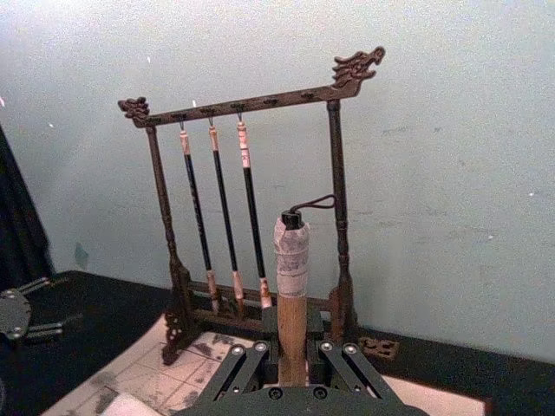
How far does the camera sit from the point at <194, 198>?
approximately 16.8 in
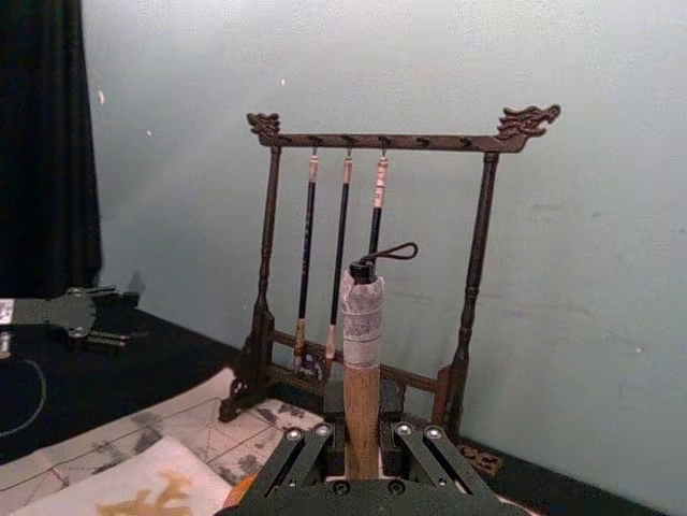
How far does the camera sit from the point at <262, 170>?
approximately 27.0 in
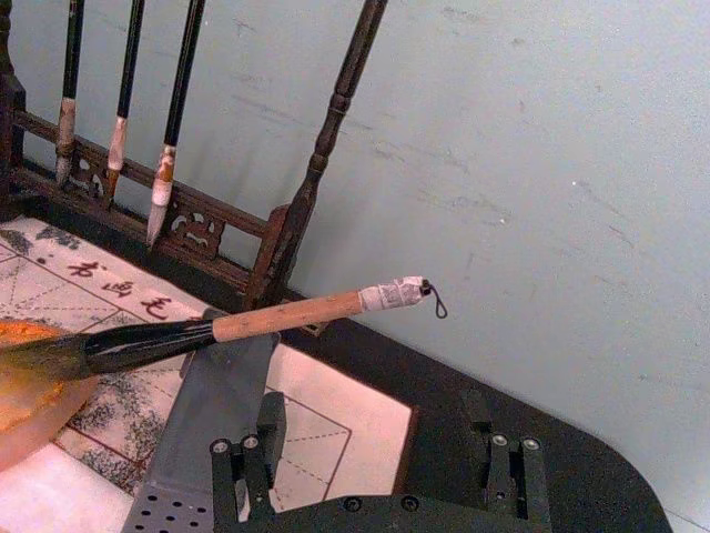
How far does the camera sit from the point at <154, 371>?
approximately 11.9 in
